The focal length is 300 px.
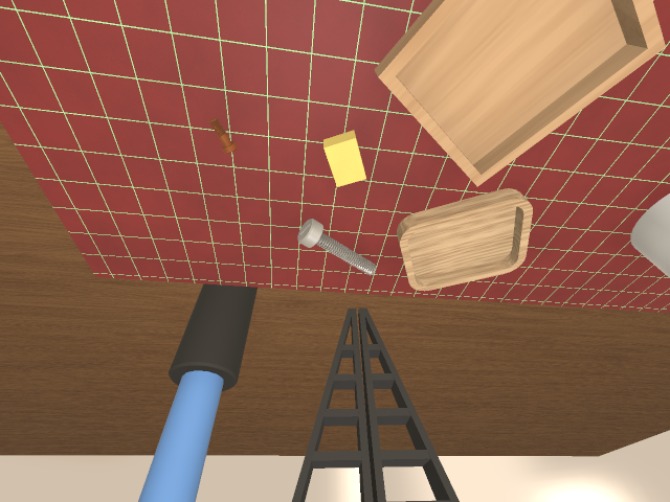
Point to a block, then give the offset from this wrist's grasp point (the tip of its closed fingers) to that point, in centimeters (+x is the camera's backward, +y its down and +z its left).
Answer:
(344, 158), offset (-9.1, -8.5, 0.1)

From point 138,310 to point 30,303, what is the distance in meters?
0.554

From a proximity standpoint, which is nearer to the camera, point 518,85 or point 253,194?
point 518,85

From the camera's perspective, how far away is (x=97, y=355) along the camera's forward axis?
2003mm

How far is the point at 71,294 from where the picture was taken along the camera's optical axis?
1.575 metres

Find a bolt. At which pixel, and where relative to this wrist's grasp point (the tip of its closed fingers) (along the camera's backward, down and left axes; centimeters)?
(316, 236), offset (-12.8, -3.4, 2.3)

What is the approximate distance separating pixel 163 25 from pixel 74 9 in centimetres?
4.4

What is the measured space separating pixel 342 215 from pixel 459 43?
5.33 inches

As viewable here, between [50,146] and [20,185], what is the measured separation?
1395 millimetres

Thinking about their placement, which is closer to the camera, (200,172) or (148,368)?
(200,172)

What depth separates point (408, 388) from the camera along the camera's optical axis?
2.516 m

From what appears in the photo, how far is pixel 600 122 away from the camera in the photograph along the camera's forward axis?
0.201 meters

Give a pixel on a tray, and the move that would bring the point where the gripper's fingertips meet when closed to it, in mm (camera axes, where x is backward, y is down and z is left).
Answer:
[513,69], offset (-68, -130, -98)

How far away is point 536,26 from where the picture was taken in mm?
162

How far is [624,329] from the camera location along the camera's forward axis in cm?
197.4

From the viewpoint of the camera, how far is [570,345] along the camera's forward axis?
2.096 m

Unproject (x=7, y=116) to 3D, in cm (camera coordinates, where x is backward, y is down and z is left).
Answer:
(-18.8, -8.6, 20.8)

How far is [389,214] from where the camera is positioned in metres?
0.249

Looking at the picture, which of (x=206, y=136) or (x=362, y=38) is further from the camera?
(x=206, y=136)

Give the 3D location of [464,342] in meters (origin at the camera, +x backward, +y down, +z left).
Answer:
(-2.026, 0.628, -0.887)
